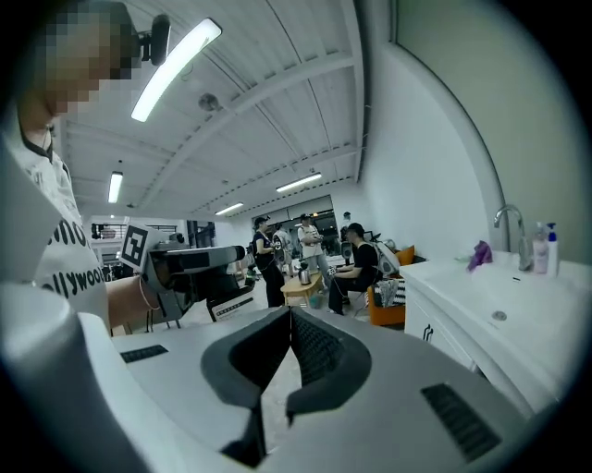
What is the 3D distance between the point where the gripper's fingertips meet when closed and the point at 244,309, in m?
0.107

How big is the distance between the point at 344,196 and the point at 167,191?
478.4 centimetres

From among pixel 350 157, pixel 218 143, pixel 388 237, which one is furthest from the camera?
pixel 350 157

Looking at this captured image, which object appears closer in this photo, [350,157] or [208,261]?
[208,261]

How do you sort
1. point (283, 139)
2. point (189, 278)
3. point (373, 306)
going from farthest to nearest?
point (283, 139) > point (373, 306) > point (189, 278)

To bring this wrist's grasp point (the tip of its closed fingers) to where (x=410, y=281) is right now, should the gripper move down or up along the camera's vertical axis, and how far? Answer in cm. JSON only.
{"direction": "down", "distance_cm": 16.1}

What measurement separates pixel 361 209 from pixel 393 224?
6.683 feet

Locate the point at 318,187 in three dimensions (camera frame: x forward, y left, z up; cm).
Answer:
(425.9, -78.6, 164.7)

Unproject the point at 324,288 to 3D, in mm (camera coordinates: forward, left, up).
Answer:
(2698, -609, -989)

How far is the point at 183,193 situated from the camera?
2.934m

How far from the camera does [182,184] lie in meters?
2.568

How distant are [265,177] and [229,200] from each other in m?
1.645

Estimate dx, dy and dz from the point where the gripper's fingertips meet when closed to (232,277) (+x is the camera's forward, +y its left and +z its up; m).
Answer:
(0.099, 0.089, -0.007)

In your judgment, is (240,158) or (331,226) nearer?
(240,158)

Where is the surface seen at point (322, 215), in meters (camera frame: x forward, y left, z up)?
(4.303, -0.892, 0.753)

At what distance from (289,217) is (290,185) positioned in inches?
59.58

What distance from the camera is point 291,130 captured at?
6.350ft

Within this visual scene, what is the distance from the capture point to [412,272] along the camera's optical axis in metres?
0.608

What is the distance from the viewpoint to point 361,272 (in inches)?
59.99

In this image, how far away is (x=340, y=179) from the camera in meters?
4.116

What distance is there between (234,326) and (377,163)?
9.010ft

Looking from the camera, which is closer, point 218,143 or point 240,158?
point 218,143

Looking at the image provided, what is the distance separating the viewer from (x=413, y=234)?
1.336 metres

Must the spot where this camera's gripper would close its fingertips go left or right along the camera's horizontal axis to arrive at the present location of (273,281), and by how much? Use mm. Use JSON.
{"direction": "left", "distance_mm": 336}

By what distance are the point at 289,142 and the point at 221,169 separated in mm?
1489

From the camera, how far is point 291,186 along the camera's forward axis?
323.3 centimetres

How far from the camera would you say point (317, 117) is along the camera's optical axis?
5.622 ft
